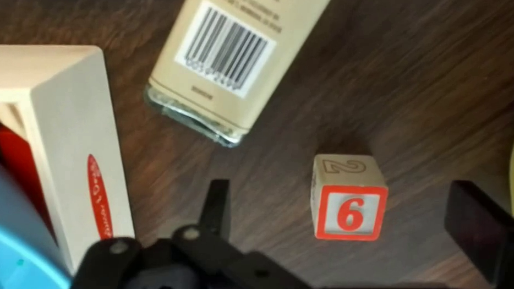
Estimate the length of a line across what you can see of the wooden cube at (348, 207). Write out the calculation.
True size: about 4.1 cm
Endpoints: (347, 240), (350, 154)
Size in pixels = sqrt((350 - 347)^2 + (240 - 154)^2) = 86 px
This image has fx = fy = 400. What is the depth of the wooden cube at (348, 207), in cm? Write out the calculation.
Depth = focal length * true size / size in pixels = 400 * 4.1 / 86 = 19.1 cm
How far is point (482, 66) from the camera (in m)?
0.182
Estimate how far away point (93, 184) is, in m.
0.175
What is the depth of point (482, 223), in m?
0.136
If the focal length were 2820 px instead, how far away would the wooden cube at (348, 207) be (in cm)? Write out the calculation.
Depth = focal length * true size / size in pixels = 2820 * 4.1 / 86 = 134.4 cm
